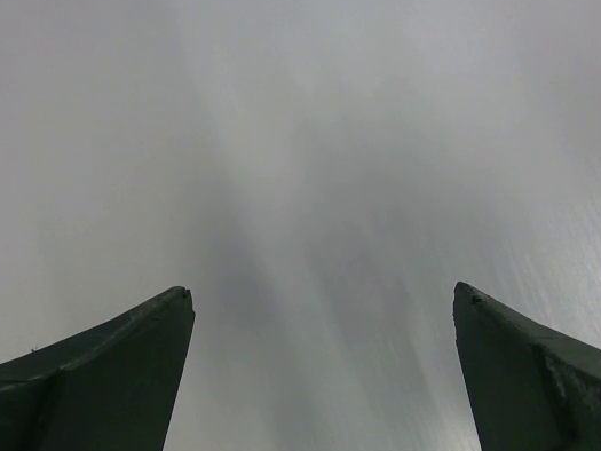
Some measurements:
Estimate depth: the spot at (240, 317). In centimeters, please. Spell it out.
Twenty centimetres.
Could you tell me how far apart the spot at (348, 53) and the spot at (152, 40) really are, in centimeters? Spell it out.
Eleven centimetres.
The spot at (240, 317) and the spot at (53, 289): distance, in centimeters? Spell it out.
Eleven centimetres.
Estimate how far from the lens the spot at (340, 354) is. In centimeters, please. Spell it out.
Nineteen centimetres.
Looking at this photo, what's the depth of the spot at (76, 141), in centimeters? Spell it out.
Twenty-five centimetres.
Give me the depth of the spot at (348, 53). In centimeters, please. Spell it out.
Twenty-one centimetres.
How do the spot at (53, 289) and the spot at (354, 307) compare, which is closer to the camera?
The spot at (354, 307).
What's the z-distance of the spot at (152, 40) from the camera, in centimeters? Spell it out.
Twenty-four centimetres.
